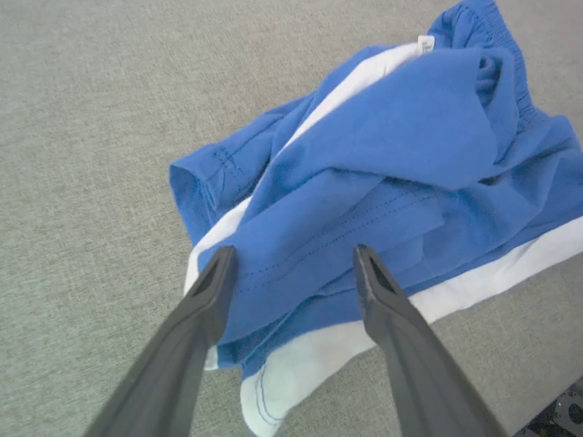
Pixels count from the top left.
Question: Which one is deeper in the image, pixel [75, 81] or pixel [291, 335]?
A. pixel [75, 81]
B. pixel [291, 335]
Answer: A. pixel [75, 81]

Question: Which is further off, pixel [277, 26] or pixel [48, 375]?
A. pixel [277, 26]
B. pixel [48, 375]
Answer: A. pixel [277, 26]

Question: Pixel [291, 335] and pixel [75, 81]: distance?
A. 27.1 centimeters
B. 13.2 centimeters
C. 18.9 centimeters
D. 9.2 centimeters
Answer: C. 18.9 centimeters

